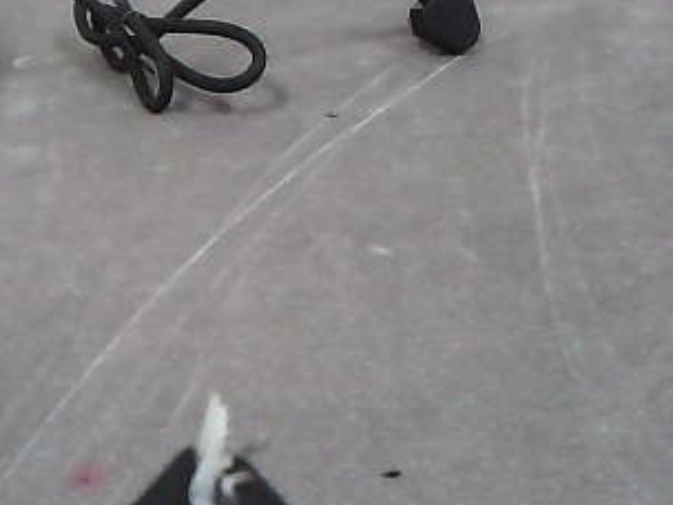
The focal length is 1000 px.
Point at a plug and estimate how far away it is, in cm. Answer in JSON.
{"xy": [448, 18], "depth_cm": 51.6}
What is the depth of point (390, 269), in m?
0.370
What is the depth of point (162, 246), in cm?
39.3
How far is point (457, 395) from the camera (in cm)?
31.1
